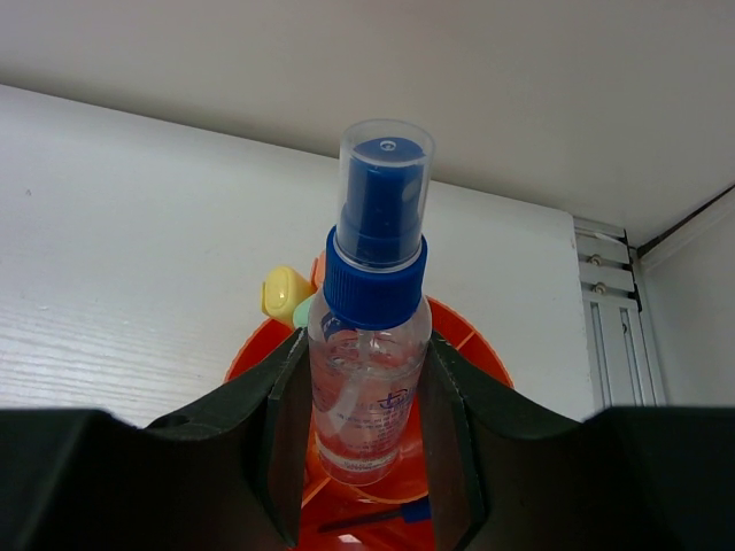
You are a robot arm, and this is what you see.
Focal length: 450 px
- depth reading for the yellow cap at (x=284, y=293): 18.6cm
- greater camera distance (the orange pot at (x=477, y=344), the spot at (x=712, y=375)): the spot at (x=712, y=375)
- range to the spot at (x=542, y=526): 5.0cm
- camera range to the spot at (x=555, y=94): 31.7cm
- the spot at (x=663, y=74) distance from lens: 29.3cm
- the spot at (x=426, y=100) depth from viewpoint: 33.4cm
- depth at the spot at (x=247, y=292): 32.2cm
